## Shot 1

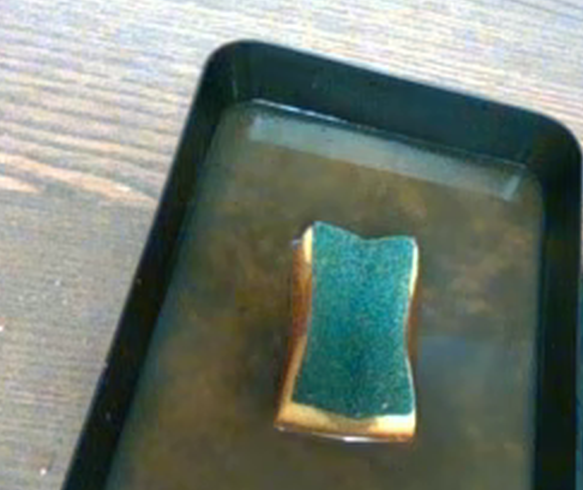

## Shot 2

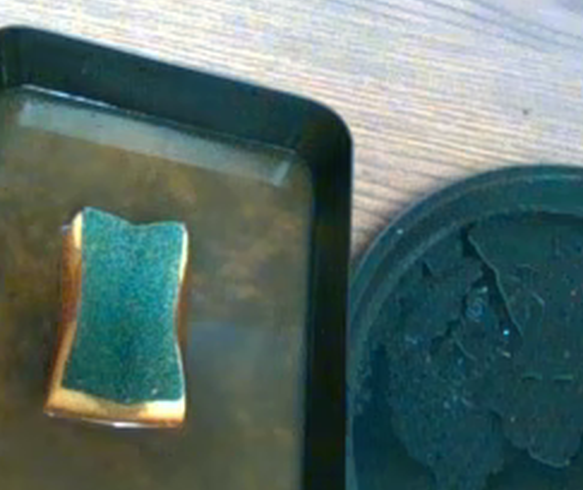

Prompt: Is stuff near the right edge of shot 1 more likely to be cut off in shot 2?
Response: no

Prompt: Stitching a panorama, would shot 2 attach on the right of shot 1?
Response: yes

